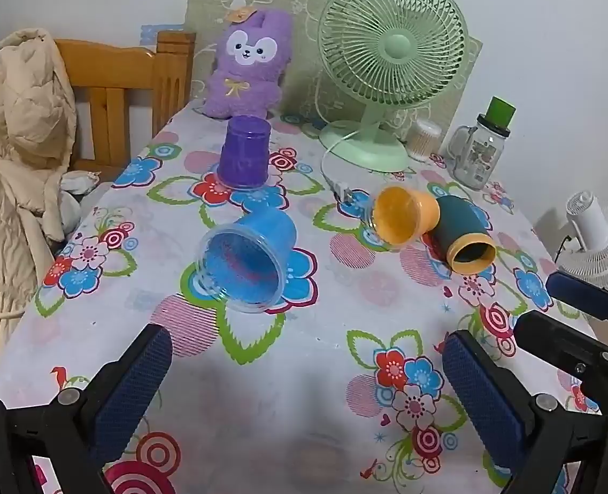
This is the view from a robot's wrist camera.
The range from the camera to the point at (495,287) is 37.8 centimeters.
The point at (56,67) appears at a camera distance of 46.1 centimeters.
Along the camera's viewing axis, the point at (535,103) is 59.0 centimeters out.
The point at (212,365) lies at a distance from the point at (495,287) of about 35.5 centimeters.
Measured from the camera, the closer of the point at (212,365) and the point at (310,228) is the point at (212,365).
